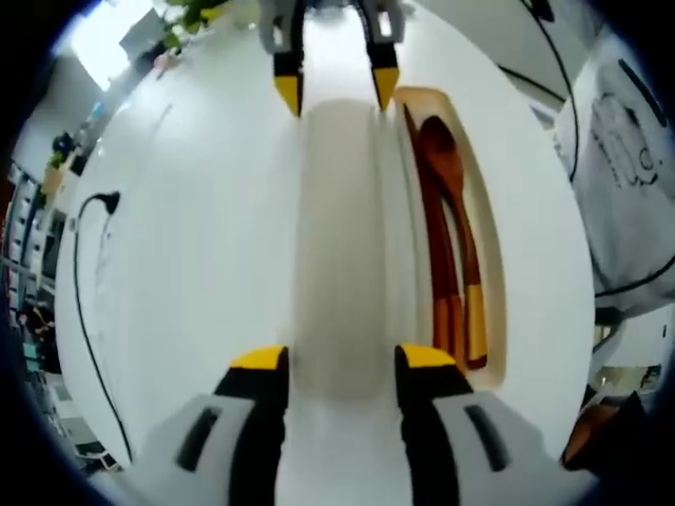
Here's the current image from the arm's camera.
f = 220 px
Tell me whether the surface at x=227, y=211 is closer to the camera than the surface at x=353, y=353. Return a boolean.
False

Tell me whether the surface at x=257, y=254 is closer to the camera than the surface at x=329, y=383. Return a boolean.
False

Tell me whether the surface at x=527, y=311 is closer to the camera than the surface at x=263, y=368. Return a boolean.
False

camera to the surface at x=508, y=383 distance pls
Approximately 105mm.

